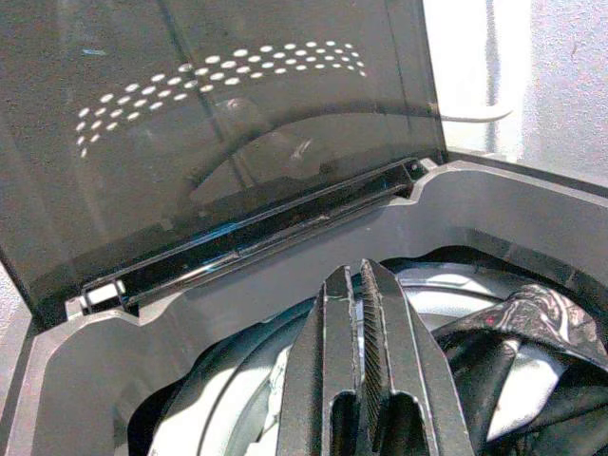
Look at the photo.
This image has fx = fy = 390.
**The point at (262, 405) or the point at (588, 66), which one's closer?
Options: the point at (262, 405) | the point at (588, 66)**
the point at (262, 405)

**The point at (216, 81) or the point at (434, 415), which one's closer?
Options: the point at (434, 415) | the point at (216, 81)**
the point at (434, 415)

**How much distance separates the camera from the point at (168, 374)?
Options: 70cm | 154cm | 15cm | 32cm**
32cm

**Can you tell how far the point at (540, 195) is from the camera?
Options: 34cm | 55cm**
34cm

**Find out if the point at (174, 306) is farther than 10cm from the camera
Options: Yes | No**
Yes

**Between the point at (434, 415) and the point at (540, 195), what's the distance?
Options: 33cm | 49cm**
33cm

**The point at (168, 374) to the point at (262, 405), how far?
Options: 13cm | 9cm**
13cm

